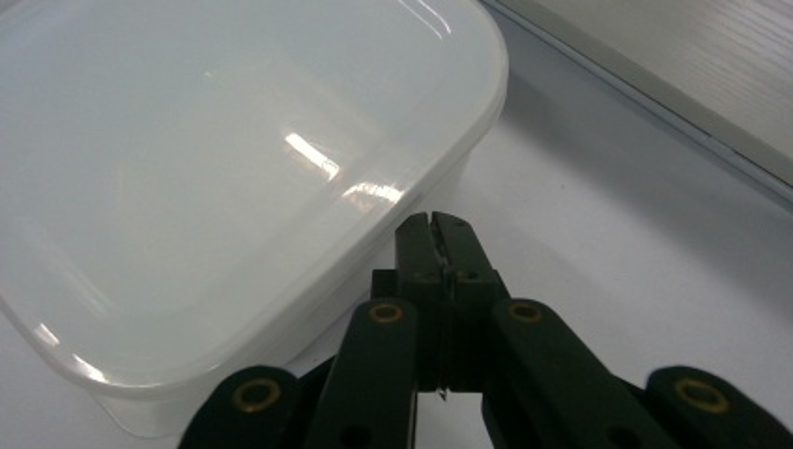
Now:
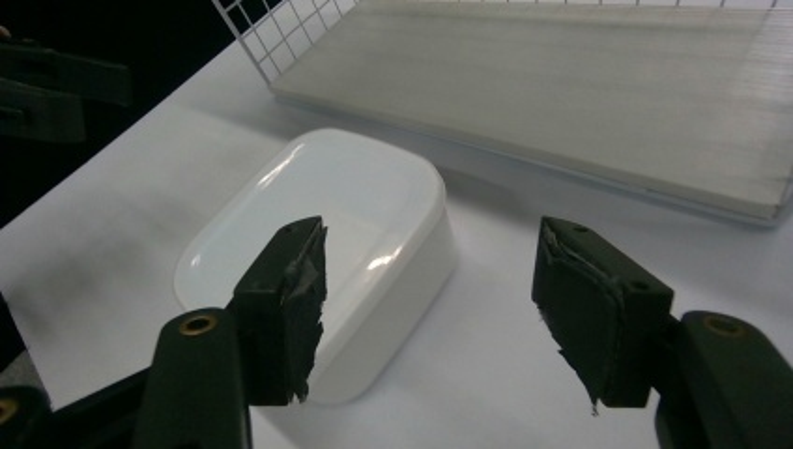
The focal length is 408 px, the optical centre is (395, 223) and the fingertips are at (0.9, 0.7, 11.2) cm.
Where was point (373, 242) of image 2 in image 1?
[362, 151]
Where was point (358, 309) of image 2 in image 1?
[318, 282]
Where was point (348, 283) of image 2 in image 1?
[308, 217]
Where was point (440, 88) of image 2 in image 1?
out of view
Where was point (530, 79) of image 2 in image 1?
out of view
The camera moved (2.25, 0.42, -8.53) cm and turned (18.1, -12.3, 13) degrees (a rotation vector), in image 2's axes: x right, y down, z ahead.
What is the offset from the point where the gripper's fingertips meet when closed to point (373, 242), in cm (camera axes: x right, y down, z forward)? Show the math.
Same point in image 1: (362, 151)
Lens distortion: small
Without the rotation = (362, 151) rotated by (-18.1, 12.3, -13) degrees = (449, 280)
Parallax in x = 449 - 373 = 76 px
Pixels from centre = 449 - 395 = 54 px
Depth = (focal length * move right - pixels from centre * move ahead) / parallax = (408 * 2.25 - 54 * (-8.53)) / 76 = (918 - (-460.62)) / 76 = 1378.62 / 76 = 18.1 cm
Right of the camera = (x - centre x) * depth / focal length = (373 - 395) * 18.1 / 408 = -1.0 cm
Down from the camera = (y - centre y) * depth / focal length = (242 - 223) * 18.1 / 408 = 0.8 cm
Offset = (right, down, depth) - fingertips = (-1.0, 0.8, 18.1) - (0.9, 0.7, 11.2) = (-1.9, 0.1, 6.9) cm
Between the fingers? no
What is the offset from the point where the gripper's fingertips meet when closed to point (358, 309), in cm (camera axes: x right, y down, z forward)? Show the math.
Same point in image 1: (318, 282)
Lens distortion: small
Without the rotation = (318, 282) rotated by (-18.1, 12.3, -13) degrees = (435, 430)
Parallax in y = 430 - 309 = 121 px
Pixels from centre = 430 - 223 = 207 px
Depth = (focal length * move down - pixels from centre * move ahead) / parallax = (408 * 0.42 - 207 * (-8.53)) / 121 = (171.36 - (-1765.71)) / 121 = 1937.07 / 121 = 16.0 cm
Right of the camera = (x - centre x) * depth / focal length = (358 - 395) * 16.0 / 408 = -1.5 cm
Down from the camera = (y - centre y) * depth / focal length = (309 - 223) * 16.0 / 408 = 3.4 cm
Offset = (right, down, depth) - fingertips = (-1.5, 3.4, 16.0) - (0.9, 0.7, 11.2) = (-2.4, 2.7, 4.8) cm
Between the fingers? no
